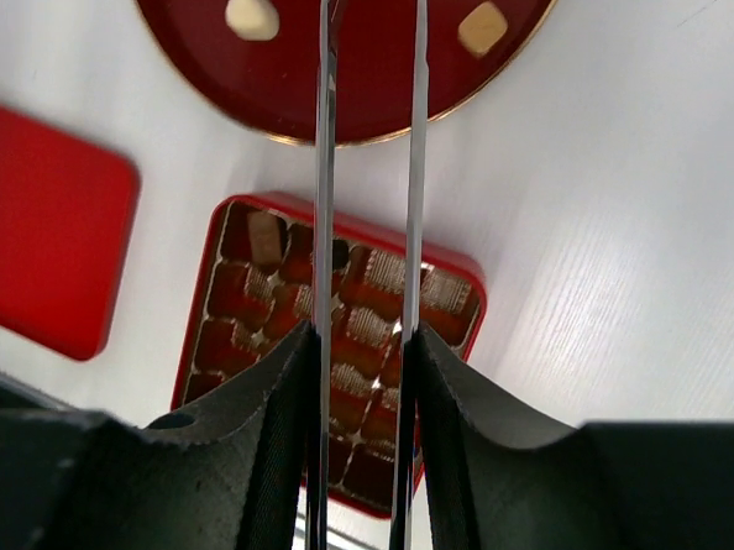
Question: I want to know how far pixel (26, 210) is from the camera. (Unit: metres) Roughly is fine. Leave out the unit.
Answer: 0.41

Question: Quick one: depth of pixel (308, 29)? (Unit: metres) Roughly is fine. Leave out the unit.
Answer: 0.32

Question: how far away is pixel (12, 187) from the camera in this shot
(Unit: metres) Roughly is fine. Leave out the unit.
Answer: 0.41

Question: please estimate depth for pixel (410, 9)
(Unit: metres) Roughly is fine. Leave out the unit.
Answer: 0.31

